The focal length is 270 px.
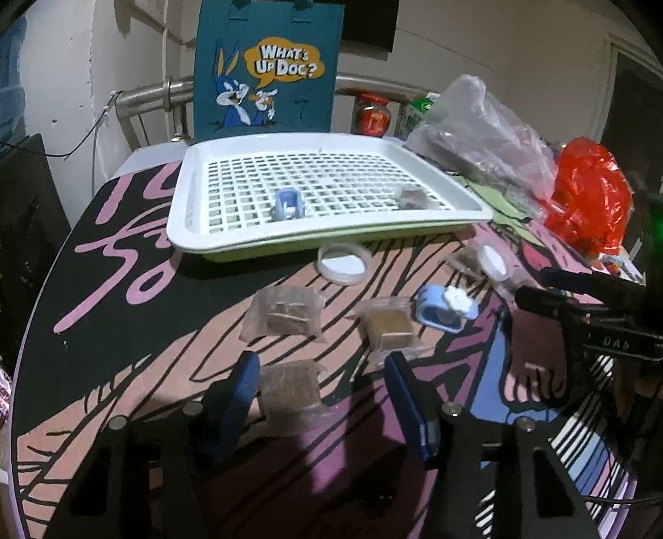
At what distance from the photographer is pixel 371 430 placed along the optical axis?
0.119 metres

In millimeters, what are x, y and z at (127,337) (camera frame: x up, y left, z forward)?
(-42, 131, 134)

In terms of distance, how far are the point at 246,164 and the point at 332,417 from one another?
313 millimetres

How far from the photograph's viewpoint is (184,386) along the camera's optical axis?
0.121 metres

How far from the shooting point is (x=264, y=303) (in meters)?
0.154

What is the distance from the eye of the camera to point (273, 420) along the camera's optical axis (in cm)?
11.7

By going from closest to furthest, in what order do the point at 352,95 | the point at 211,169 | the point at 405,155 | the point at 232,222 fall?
1. the point at 232,222
2. the point at 211,169
3. the point at 405,155
4. the point at 352,95

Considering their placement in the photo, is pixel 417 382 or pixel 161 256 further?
pixel 161 256

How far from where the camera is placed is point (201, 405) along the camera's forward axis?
0.071 metres

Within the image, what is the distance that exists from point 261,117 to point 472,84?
392 millimetres

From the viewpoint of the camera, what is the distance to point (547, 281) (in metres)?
0.202

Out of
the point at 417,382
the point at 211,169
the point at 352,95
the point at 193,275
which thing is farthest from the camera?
the point at 352,95

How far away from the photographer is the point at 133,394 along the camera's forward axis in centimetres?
10.9

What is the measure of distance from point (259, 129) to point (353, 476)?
0.513m

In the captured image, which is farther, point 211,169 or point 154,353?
point 211,169

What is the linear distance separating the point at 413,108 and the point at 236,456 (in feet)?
2.234

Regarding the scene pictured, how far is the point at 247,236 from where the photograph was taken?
16.5 centimetres

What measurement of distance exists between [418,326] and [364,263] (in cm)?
6.4

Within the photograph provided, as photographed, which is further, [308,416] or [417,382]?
[308,416]

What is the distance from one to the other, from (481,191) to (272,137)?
0.359m

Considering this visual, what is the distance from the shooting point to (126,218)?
0.229m

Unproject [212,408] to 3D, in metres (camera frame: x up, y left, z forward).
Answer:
(-0.044, 0.038, 0.073)

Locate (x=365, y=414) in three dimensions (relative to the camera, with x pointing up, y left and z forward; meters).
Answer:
(-0.075, -0.018, 0.126)
